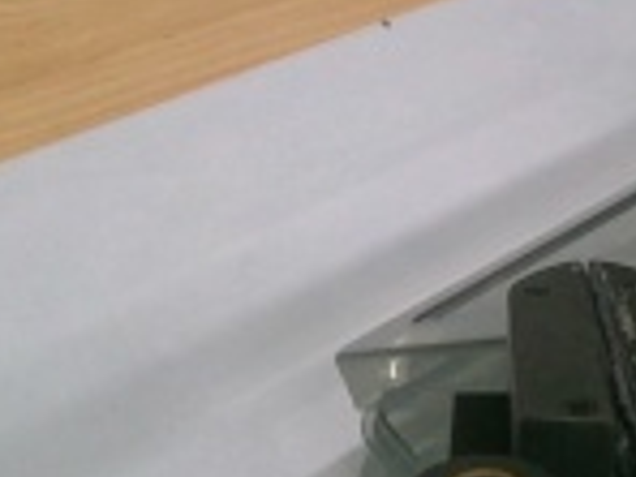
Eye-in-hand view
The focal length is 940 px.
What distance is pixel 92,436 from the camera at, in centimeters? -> around 23 cm
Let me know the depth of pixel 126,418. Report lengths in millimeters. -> around 234 mm
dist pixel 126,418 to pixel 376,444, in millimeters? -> around 68 mm
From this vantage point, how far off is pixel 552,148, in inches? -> around 12 in
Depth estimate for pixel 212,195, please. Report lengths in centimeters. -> around 28 cm
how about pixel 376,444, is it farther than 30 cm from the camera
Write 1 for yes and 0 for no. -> 0
